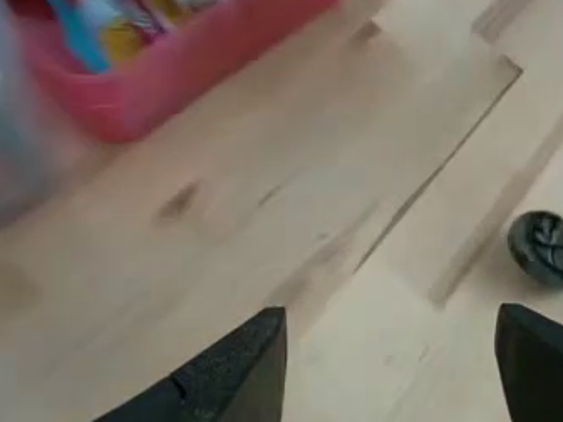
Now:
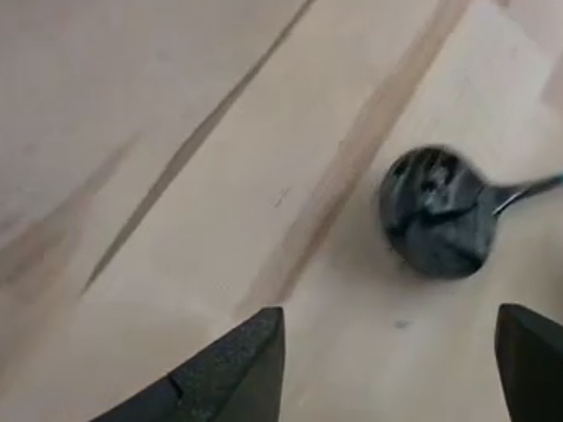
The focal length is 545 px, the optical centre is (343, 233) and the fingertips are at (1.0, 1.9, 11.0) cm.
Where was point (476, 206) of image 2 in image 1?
out of view
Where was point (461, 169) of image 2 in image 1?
[561, 225]
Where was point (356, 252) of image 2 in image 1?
[498, 270]
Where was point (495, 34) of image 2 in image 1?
out of view
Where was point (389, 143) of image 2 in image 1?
[519, 208]
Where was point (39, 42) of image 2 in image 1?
[340, 152]
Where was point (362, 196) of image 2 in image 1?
[501, 237]
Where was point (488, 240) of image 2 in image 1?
out of view
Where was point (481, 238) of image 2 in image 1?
out of view
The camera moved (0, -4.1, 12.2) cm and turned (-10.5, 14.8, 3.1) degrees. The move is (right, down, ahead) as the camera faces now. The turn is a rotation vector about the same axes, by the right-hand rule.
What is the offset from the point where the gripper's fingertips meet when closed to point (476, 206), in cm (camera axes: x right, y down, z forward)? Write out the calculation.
In image 1: out of view, so can't triangulate
Estimated depth ≈ 16.2 cm
Right of the camera = (x - centre x) × depth / focal length = (476 - 343) × 16.2 / 545 = 4.0 cm
Down from the camera = (y - centre y) × depth / focal length = (206 - 233) × 16.2 / 545 = -0.8 cm
From the fingertips = (right, down, depth) - fingertips = (4.0, -0.8, 16.2) - (1.0, 1.9, 11.0) = (3.0, -2.7, 5.2) cm
Between the fingers? no
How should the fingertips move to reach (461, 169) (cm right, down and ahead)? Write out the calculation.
In image 1: (561, 225)
Lens distortion: small
Without the rotation = (561, 225) rotated by (10.5, -14.8, -3.1) degrees = (409, 119)
Parallax in x = 409 - 461 = -52 px
Pixels from centre = 409 - 343 = 66 px
Depth = (focal length × move right - pixels from centre × move ahead) / parallax = (545 × 0 - 66 × 12.2) / (-52) = (0 - 805.2) / (-52) = -805.2 / (-52) = 15.5 cm
Right of the camera = (x - centre x) × depth / focal length = (461 - 343) × 15.5 / 545 = 3.4 cm
Down from the camera = (y - centre y) × depth / focal length = (169 - 233) × 15.5 / 545 = -1.8 cm
From the fingertips = (right, down, depth) - fingertips = (3.4, -1.8, 15.5) - (1.0, 1.9, 11.0) = (2.4, -3.7, 4.5) cm
Between the fingers? no
